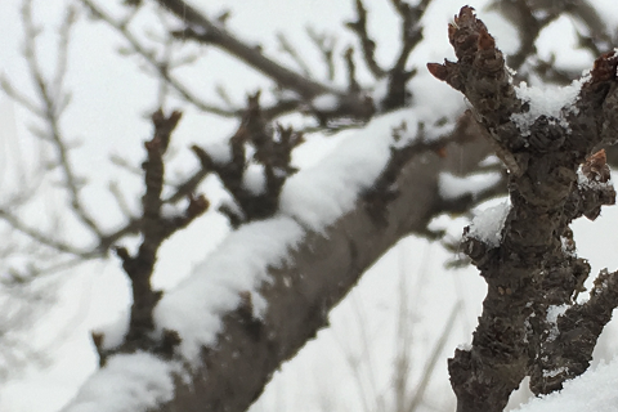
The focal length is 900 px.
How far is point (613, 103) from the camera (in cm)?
16.5
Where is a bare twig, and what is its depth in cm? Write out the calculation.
Location: (151, 246)
Edge pixels: (138, 349), (174, 112)
Apparent size = sqrt((174 - 138)^2 + (349 - 112)^2) = 240 px
Real size: about 10.1 cm
Depth = focal length * real size / apparent size = 900 * 10.1 / 240 = 37.9 cm
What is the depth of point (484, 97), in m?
0.167
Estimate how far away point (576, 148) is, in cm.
16.8
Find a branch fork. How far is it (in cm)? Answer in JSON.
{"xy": [523, 280], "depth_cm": 17.9}
